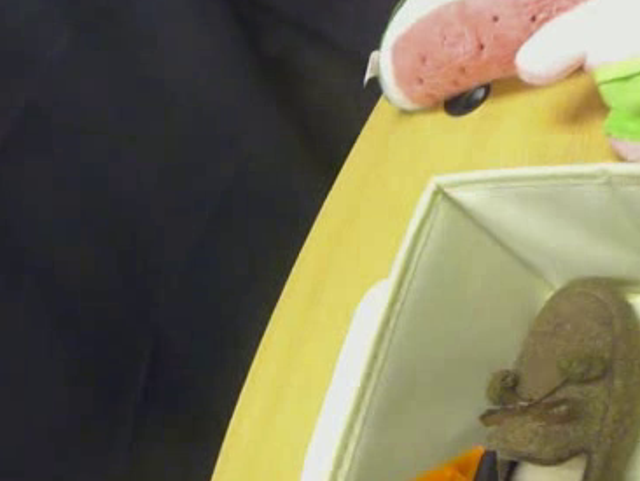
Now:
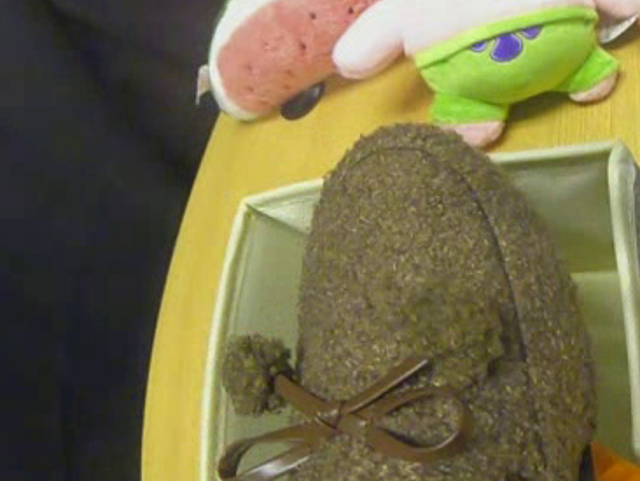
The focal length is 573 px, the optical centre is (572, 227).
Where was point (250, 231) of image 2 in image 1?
[434, 211]
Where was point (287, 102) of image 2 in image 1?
[452, 98]
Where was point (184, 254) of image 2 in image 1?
[322, 231]
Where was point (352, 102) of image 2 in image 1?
[518, 107]
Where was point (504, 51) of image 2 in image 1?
out of view
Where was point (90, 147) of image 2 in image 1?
[234, 116]
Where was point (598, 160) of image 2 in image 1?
out of view
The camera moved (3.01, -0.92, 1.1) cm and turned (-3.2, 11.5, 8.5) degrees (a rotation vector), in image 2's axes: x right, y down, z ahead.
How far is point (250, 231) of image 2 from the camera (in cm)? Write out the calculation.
In image 1: (434, 211)
Lens distortion: too large to triangulate
Estimated depth ≈ 24.3 cm
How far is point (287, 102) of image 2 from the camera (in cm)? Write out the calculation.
In image 1: (452, 98)
Lens distortion: too large to triangulate
Estimated depth ≈ 53.1 cm
